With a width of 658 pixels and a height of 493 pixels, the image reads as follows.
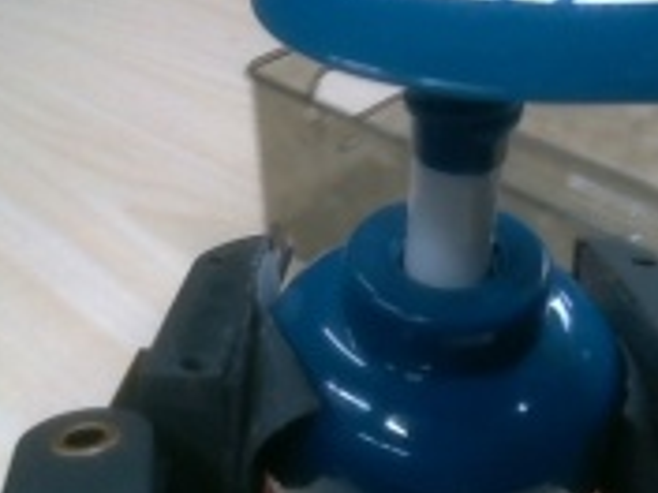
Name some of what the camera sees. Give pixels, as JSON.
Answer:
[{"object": "glossy blue pump", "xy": [603, 1]}, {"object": "pump bottle", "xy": [450, 412]}]

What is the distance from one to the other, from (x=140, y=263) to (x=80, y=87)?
0.535 feet

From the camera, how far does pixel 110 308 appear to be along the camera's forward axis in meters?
0.306

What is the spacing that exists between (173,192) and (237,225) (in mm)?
40

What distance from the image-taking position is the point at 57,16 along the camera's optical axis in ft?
1.714

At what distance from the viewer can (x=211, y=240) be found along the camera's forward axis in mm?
338

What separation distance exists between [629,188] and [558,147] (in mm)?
43

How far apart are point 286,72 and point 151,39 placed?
0.222m

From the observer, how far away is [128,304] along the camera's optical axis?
1.012 feet

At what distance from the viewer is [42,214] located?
1.159 feet

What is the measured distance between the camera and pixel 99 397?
0.893ft

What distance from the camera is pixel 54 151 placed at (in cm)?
39.5

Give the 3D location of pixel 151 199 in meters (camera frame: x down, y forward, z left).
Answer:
(-0.021, 0.361, 0.078)

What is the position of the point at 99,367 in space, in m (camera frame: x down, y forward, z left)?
(0.042, 0.282, 0.079)

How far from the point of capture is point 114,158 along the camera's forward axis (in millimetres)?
389
